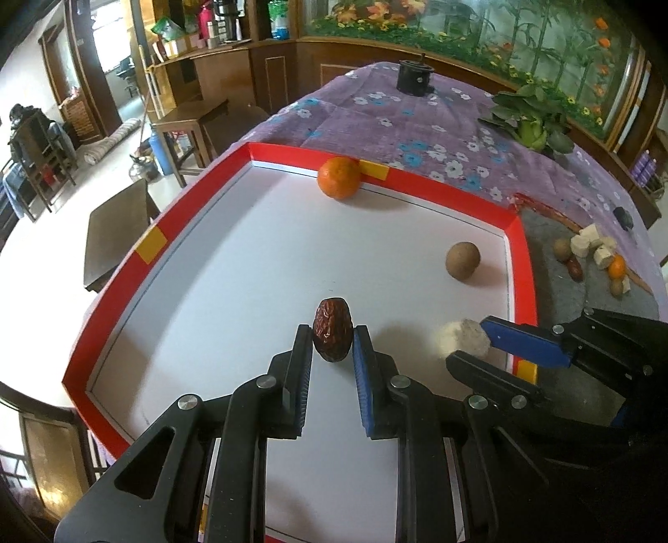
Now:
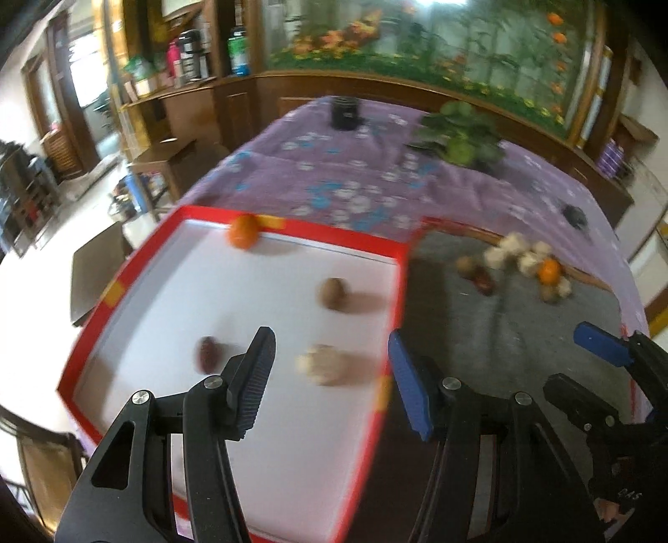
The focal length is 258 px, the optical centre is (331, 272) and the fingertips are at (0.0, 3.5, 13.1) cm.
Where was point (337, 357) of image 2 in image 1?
[481, 335]
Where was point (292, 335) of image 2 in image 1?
[416, 305]
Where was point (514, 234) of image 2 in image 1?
[592, 225]
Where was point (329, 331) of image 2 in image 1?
[459, 304]
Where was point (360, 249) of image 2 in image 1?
[472, 215]
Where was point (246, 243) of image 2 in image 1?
[345, 190]
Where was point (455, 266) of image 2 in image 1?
[552, 248]
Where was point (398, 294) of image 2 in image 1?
[522, 269]
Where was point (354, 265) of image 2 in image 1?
[467, 232]
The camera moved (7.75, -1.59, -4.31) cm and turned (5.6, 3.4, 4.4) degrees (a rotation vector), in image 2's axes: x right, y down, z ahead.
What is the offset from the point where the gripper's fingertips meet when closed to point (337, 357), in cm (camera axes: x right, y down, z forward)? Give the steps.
In image 1: (481, 335)
Lens distortion: too large to triangulate
Estimated depth: about 16.7 cm
Right of the camera: about 0.4 cm
Down from the camera: about 5.7 cm
Offset = (right, down, depth) - fingertips = (0.4, 5.7, 16.7) - (0.0, 3.5, 13.1) = (0.4, 2.2, 3.6) cm
Is that point where the fingertips would close? no
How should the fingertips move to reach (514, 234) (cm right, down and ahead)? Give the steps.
In image 1: (592, 225)
Lens distortion: too large to triangulate
Estimated depth: about 23.7 cm
Right of the camera: about 20.8 cm
Down from the camera: about -4.4 cm
Offset = (right, down, depth) - fingertips = (20.8, -4.4, 23.7) - (0.0, 3.5, 13.1) = (20.8, -7.9, 10.6) cm
Is that point where the fingertips would close? no
